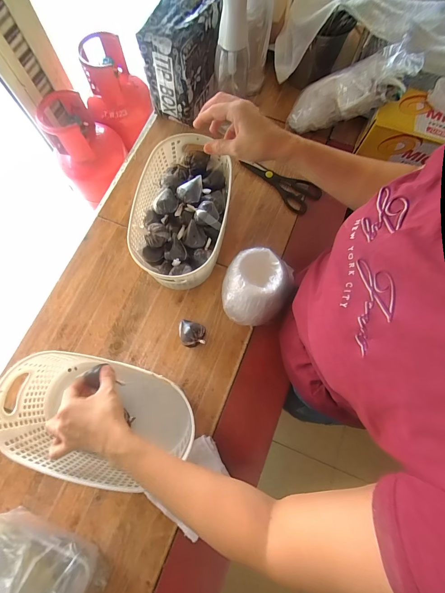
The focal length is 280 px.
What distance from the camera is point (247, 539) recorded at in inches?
11.33

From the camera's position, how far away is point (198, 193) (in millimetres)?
520

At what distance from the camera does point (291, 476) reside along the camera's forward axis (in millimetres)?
1431

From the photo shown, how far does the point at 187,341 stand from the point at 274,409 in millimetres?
199

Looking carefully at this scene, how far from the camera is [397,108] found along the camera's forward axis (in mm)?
567

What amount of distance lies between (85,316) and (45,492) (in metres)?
0.30

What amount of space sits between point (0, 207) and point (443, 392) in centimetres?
199.1

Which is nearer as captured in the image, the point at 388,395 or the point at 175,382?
the point at 388,395

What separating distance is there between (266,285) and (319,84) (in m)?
0.47

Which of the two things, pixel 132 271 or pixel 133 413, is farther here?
pixel 132 271

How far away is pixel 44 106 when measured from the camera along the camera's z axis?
110.5cm

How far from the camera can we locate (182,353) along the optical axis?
53.6 cm

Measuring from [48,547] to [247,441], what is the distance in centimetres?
31.4

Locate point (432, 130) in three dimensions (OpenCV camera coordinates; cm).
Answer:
(42.1, -33.4, 56.9)

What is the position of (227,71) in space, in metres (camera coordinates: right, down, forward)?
(0.010, -0.447, 0.565)

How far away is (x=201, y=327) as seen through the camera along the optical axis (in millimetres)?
518

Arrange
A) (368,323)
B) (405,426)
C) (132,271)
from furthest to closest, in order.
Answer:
(132,271), (368,323), (405,426)

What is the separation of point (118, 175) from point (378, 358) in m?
0.63

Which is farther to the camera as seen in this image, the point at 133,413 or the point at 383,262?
the point at 133,413

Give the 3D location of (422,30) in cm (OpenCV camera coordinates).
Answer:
(37.8, -50.2, 53.6)

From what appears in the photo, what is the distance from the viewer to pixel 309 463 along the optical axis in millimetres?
1470

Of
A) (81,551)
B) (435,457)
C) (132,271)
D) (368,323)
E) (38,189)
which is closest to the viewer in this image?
(435,457)

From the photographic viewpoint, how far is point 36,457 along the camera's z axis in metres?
0.40
